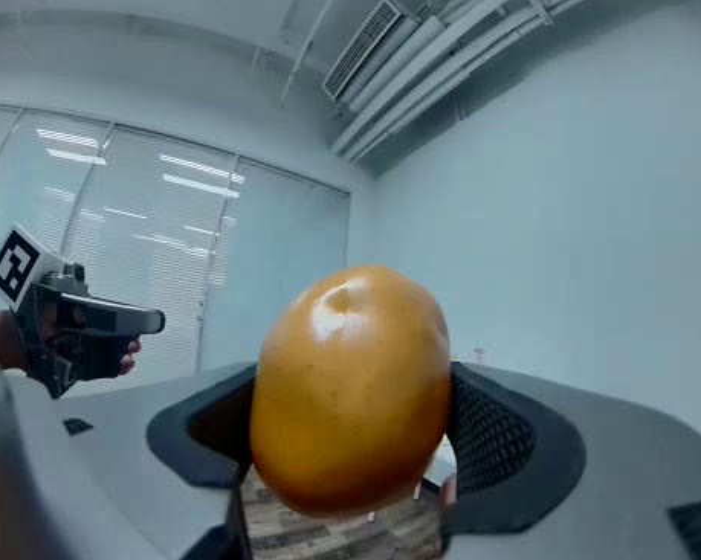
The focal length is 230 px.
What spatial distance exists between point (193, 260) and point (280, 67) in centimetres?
231.0

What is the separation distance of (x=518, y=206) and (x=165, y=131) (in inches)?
104.06

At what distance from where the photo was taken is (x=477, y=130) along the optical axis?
1.329 meters

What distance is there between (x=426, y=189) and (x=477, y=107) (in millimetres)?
782

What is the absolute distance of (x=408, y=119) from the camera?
1.646 metres

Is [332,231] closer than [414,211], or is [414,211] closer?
[414,211]

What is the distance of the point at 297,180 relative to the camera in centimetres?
200.3

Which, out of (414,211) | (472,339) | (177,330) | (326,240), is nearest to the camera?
(472,339)

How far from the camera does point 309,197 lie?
2.045 meters

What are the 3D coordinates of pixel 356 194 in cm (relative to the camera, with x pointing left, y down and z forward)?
(-6.0, -89.5, 230.6)

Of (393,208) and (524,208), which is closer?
(524,208)

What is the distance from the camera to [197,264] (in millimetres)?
1543

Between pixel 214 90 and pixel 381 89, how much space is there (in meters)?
1.614

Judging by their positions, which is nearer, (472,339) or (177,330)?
(472,339)

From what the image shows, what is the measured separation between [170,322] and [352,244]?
1653 millimetres

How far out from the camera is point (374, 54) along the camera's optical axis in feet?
3.987

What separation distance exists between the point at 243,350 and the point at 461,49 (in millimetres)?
2623

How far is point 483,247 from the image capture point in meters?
1.267

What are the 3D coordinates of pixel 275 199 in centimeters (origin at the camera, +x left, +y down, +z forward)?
(66.0, -69.5, 188.8)

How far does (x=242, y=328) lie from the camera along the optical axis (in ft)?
5.480

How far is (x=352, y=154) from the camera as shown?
7.172 ft

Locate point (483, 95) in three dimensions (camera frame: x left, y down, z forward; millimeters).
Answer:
(-1016, -1394, 1270)

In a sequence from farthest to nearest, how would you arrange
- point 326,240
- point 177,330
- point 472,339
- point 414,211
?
point 326,240, point 414,211, point 177,330, point 472,339
